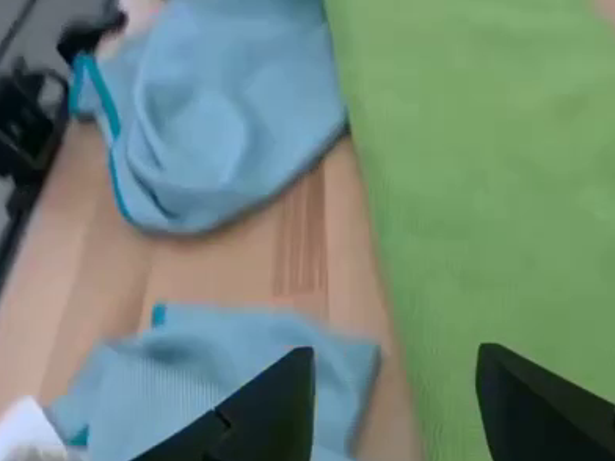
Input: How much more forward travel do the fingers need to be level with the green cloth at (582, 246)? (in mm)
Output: The along-axis distance from the fingertips to the green cloth at (582, 246) works out to 103 millimetres.
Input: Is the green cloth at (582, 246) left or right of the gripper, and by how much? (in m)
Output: The side offset from the fingertips to the green cloth at (582, 246) works out to 0.085 metres right.
